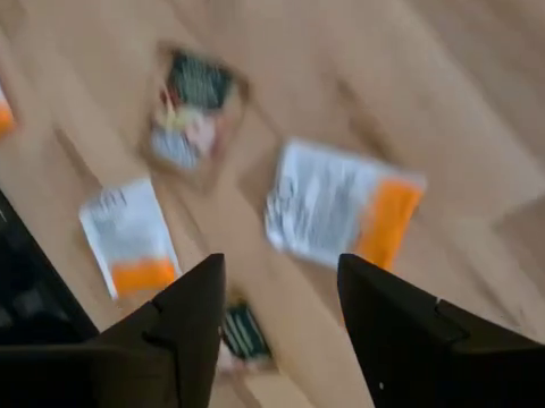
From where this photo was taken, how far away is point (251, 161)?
22.4 cm
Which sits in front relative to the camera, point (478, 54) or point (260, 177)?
Point (478, 54)
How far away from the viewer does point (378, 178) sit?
20.1 cm
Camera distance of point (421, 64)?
18.5 cm
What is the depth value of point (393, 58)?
18.8 cm
